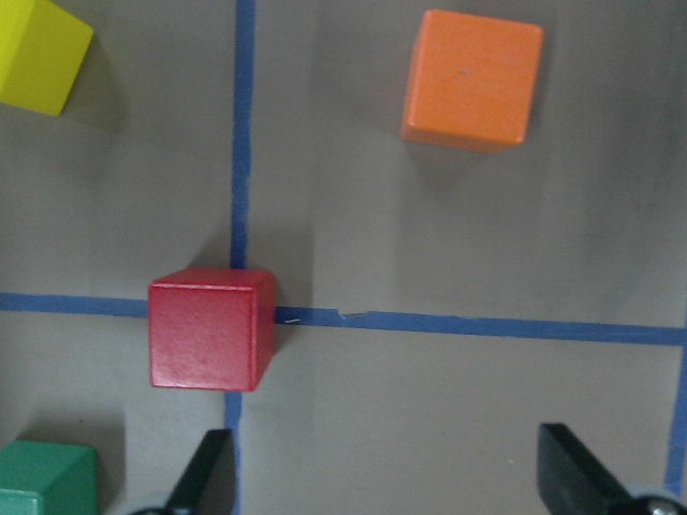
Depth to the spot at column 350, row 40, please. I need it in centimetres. Roughly 26 centimetres.
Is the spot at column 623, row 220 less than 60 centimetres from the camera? yep
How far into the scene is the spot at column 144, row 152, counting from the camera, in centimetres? The depth is 26 centimetres.
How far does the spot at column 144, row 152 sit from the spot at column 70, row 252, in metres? It's about 0.07 metres.
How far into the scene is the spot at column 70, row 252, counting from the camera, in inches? Its depth is about 11 inches.
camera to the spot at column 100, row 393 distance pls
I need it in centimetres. Roughly 28 centimetres from the viewpoint.
